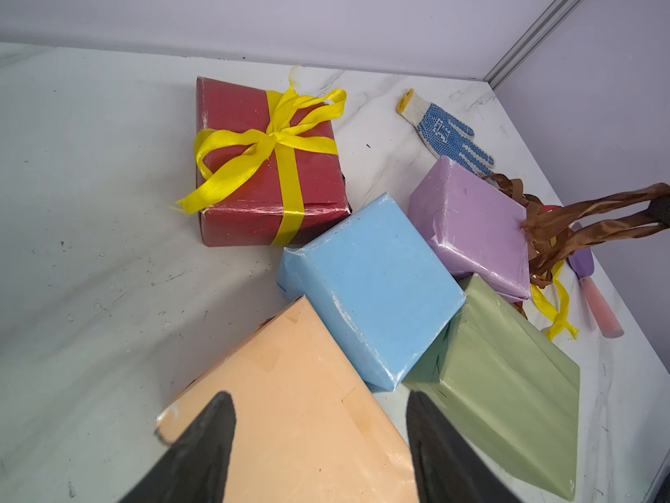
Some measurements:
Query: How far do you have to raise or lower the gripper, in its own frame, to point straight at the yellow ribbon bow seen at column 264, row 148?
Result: It's 49 mm up.
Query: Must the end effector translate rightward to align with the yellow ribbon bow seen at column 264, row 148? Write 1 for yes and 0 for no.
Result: 0
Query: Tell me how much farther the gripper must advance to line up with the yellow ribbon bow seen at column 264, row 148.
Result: 195 mm ahead.
